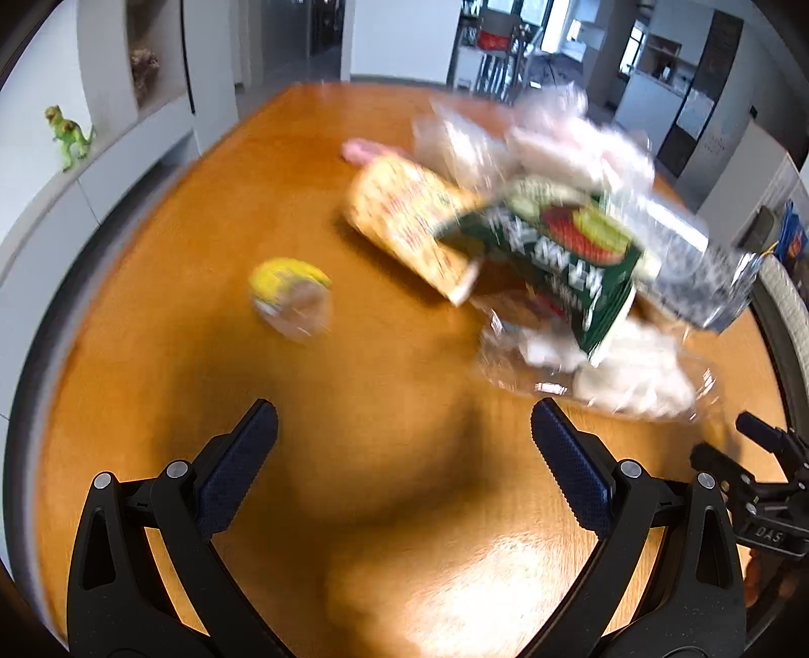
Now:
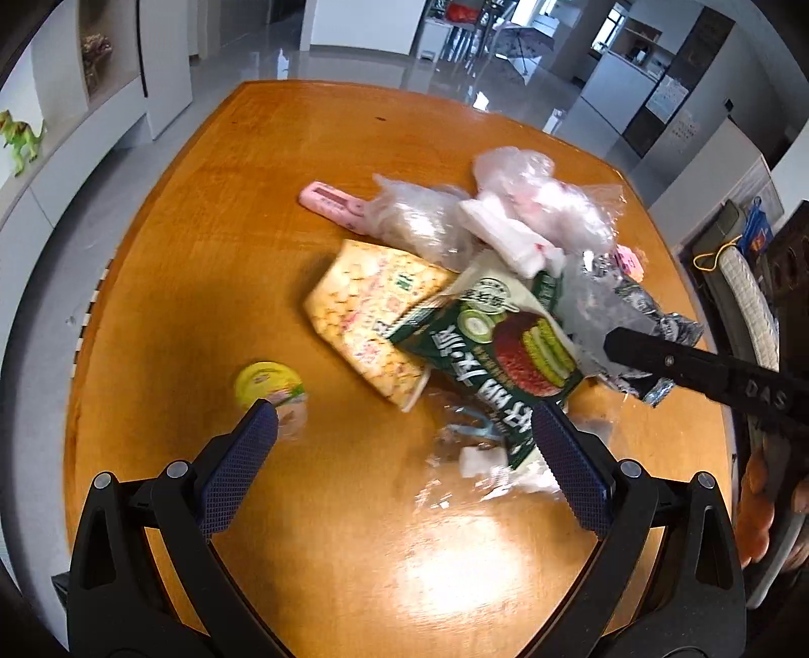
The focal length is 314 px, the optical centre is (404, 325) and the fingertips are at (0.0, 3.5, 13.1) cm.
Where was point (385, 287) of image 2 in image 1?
[425, 197]
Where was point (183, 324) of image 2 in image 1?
[217, 243]
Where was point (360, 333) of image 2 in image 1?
[402, 219]
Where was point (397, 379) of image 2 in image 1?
[442, 271]
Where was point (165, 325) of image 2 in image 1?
[198, 245]
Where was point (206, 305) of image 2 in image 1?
[242, 228]
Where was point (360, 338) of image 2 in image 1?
[402, 223]
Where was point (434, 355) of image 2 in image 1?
[483, 236]
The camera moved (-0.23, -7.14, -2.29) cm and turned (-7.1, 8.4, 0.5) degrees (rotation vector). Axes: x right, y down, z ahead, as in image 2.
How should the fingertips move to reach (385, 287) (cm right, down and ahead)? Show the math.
Same point in image 1: (425, 197)
Lens distortion: small
Without the rotation = (425, 197) rotated by (7.1, -8.4, -0.5) degrees = (377, 149)
Shift in y = 149 - 287 = -138 px
Pixels from centre = 149 - 325 = -176 px
Depth = (focal length * move down - pixels from centre * move ahead) / shift = (314 * (-7.14) - (-176) * (-2.29)) / (-138) = (-2241.96 - 403.04) / (-138) = -2645 / (-138) = 19.2 cm
Right of the camera = (x - centre x) * depth / focal length = (385 - 404) * 19.2 / 314 = -1.2 cm
Down from the camera = (y - centre y) * depth / focal length = (287 - 325) * 19.2 / 314 = -2.3 cm
Offset = (right, down, depth) - fingertips = (-1.2, -2.3, 19.2) - (0.0, 3.5, 13.1) = (-1.2, -5.8, 6.1) cm
Between the fingers? no
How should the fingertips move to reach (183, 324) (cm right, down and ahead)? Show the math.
Same point in image 1: (217, 243)
Lens distortion: too large to triangulate
Estimated depth ≈ 16.9 cm
Right of the camera ≈ -14.5 cm
Down from the camera ≈ 0.0 cm
Offset = (right, down, depth) - fingertips = (-14.5, 0.0, 16.9) - (0.0, 3.5, 13.1) = (-14.5, -3.5, 3.8) cm
Between the fingers? no
